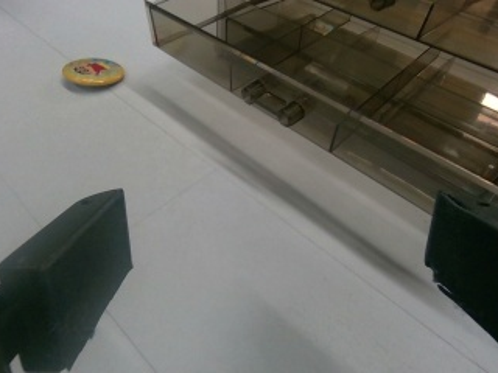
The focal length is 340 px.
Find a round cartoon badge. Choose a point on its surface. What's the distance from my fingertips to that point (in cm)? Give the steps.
Where the fingertips would meet: at (273, 205), depth ≈ 11.2 cm
Round cartoon badge: at (91, 72), depth ≈ 25.2 cm
Ahead = object depth - fingertip depth = 25.2 - 11.2 = 14.0 cm
Right of the fingertips ≈ -12.6 cm
Down from the fingertips ≈ -9.2 cm
Total distance = √(ahead² + right² + down²) = √(14.0² + (-12.6)² + (-9.2)²) = 21.0 cm
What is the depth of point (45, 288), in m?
0.061
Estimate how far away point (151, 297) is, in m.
0.153
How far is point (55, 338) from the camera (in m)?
0.064
